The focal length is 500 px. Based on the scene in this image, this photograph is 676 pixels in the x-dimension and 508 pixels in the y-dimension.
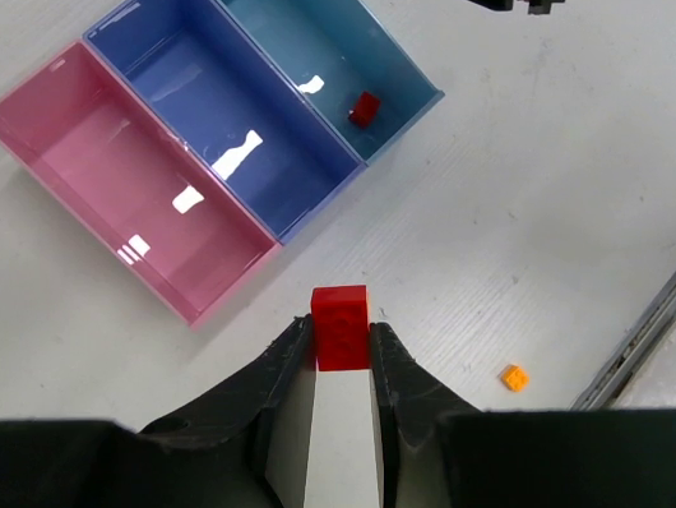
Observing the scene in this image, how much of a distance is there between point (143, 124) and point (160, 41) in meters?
0.060

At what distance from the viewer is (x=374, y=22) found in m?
0.332

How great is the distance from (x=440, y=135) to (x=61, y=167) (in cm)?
28.3

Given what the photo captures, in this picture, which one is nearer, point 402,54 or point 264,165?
point 402,54

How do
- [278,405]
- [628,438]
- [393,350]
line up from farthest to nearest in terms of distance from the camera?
[393,350], [278,405], [628,438]

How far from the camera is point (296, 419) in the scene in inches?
4.05

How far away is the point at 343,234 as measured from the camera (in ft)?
1.286

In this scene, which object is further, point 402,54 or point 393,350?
point 402,54

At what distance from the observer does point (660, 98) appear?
45.6 centimetres

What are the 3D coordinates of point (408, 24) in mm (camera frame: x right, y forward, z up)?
(58, 410, 186)

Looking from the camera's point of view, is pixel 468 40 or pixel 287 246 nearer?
pixel 287 246

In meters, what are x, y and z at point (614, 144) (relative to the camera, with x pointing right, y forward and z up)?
(0.251, 0.444, 0.099)

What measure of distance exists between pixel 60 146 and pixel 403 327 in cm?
28.1

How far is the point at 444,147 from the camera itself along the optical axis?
411 millimetres

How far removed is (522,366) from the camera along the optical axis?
0.417m

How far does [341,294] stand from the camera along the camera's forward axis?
143 millimetres

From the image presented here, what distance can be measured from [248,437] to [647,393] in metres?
0.488

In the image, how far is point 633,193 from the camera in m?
0.446

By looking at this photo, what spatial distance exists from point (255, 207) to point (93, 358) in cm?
15.6

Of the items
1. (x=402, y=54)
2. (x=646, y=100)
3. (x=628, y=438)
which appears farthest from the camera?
(x=646, y=100)

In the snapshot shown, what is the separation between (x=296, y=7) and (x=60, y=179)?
0.211 metres

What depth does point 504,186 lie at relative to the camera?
420 mm

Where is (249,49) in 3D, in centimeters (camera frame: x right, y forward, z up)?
(-5.5, 31.9, 12.8)
